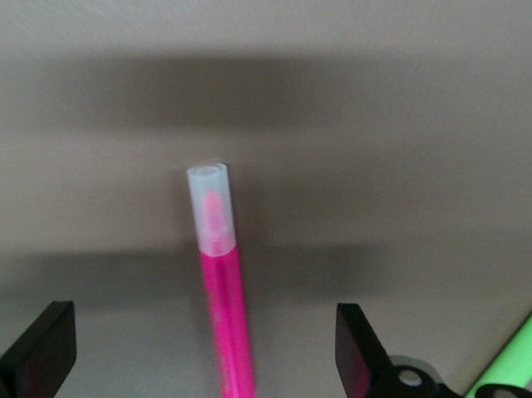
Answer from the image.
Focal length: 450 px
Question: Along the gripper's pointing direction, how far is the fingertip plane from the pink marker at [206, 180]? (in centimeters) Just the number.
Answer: 2.2

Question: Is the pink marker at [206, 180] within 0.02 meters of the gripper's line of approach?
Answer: no

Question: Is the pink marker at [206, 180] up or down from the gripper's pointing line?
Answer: up

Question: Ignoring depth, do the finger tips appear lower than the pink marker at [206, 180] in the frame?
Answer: yes

